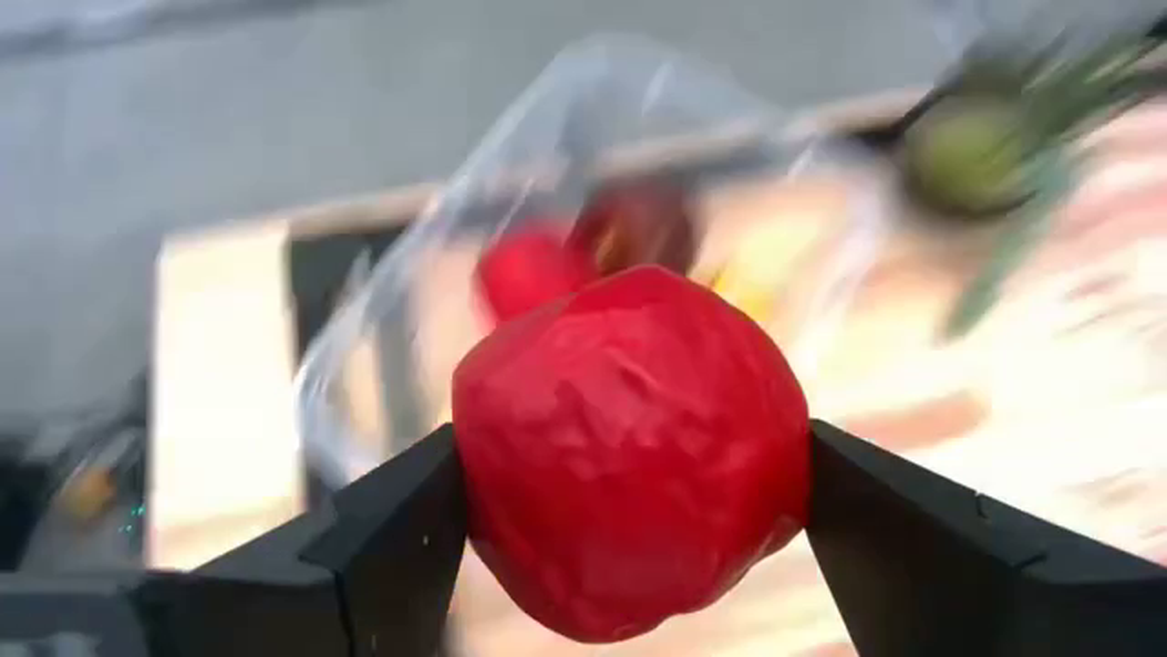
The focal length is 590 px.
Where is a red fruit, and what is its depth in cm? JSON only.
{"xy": [633, 426], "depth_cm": 8.2}
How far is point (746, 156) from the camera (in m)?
0.475
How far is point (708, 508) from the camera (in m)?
0.083
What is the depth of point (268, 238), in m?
0.453
